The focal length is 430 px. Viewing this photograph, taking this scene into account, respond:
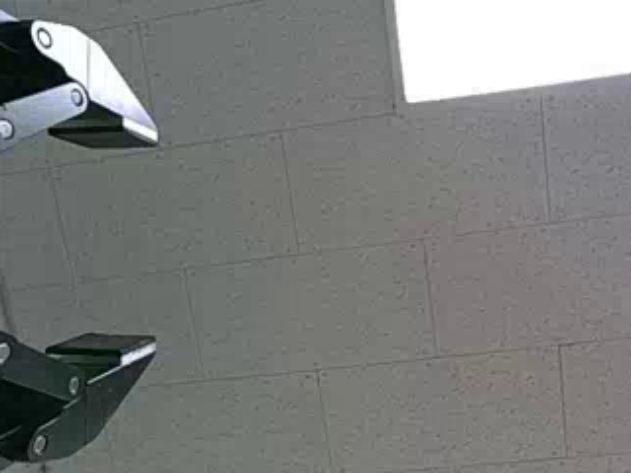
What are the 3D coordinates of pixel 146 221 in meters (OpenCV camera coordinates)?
(-0.415, -0.036, 1.071)

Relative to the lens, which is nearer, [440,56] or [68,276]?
[440,56]

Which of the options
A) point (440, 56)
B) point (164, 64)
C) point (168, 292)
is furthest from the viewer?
point (168, 292)

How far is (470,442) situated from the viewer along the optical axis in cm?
104.9

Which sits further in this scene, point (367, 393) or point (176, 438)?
point (176, 438)

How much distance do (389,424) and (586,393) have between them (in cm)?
48.9

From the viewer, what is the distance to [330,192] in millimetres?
1010

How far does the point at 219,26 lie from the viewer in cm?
98.9

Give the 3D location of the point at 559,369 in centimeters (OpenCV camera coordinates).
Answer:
(59.4, 32.5, 100.0)

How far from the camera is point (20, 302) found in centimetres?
113.6

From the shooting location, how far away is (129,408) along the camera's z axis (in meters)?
1.144

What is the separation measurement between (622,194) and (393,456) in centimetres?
84.3

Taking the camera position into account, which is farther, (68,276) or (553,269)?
(68,276)

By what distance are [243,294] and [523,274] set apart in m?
0.678

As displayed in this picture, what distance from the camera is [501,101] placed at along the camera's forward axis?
0.938 m

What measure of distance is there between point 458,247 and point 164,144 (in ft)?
2.440

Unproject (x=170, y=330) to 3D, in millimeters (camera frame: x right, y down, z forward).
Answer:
(-368, 239, 1101)

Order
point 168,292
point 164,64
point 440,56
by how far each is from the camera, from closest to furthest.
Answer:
1. point 440,56
2. point 164,64
3. point 168,292

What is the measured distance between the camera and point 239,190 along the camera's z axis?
1.034 m

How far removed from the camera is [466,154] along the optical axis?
96.2cm

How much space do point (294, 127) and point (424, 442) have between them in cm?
84.8

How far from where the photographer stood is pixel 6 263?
112.5 cm

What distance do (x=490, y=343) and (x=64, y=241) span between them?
3.583 ft
